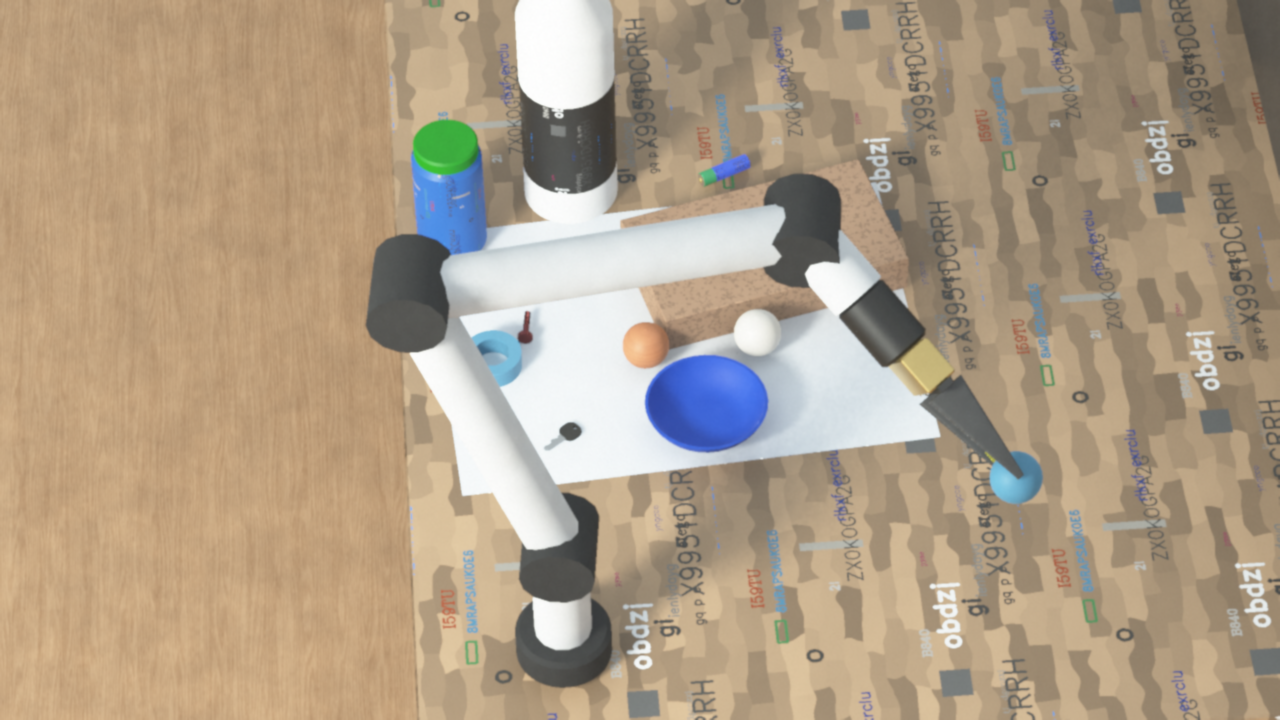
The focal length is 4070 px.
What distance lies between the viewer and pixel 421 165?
3706mm

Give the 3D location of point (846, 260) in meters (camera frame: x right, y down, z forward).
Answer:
(0.166, -0.080, 3.267)

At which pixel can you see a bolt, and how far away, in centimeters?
[525, 334], 372.0 centimeters

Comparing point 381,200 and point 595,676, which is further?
point 381,200

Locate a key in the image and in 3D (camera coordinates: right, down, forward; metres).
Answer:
[564,435], at (-0.068, 0.068, 3.655)

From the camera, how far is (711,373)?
3.685m

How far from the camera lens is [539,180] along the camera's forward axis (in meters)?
3.796

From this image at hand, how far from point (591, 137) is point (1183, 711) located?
77.0cm

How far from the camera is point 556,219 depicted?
3825 mm

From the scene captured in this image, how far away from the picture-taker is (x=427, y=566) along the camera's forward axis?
356.6 centimetres

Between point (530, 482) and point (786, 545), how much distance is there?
0.356 m

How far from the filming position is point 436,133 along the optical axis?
371.8 cm

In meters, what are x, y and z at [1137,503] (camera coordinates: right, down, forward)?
(0.440, 0.127, 3.600)

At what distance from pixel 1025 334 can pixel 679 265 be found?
1.976 feet

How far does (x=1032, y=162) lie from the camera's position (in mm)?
3869

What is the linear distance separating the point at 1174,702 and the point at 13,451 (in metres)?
1.800

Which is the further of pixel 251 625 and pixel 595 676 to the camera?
pixel 251 625

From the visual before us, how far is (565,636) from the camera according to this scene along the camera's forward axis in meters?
3.448
